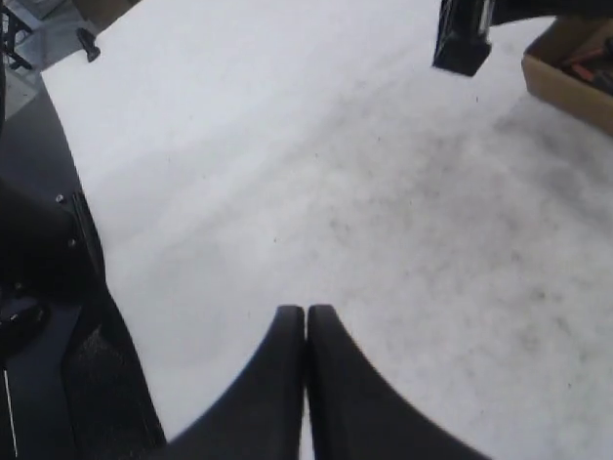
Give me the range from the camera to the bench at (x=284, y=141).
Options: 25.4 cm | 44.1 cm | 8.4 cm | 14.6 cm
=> 44.1 cm
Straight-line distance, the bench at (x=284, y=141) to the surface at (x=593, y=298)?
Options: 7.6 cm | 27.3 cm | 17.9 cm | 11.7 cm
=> 27.3 cm
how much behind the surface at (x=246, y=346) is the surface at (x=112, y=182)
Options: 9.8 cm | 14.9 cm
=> 14.9 cm
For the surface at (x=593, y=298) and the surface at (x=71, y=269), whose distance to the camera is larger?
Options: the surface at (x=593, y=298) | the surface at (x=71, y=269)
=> the surface at (x=71, y=269)
